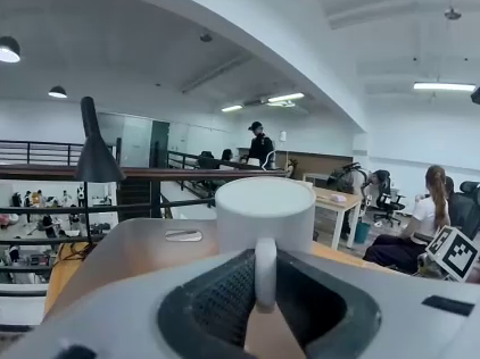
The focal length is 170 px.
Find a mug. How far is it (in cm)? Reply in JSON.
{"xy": [263, 213], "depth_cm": 10.6}
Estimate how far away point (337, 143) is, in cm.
461.1
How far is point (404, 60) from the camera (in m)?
2.484
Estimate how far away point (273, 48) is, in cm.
140.5
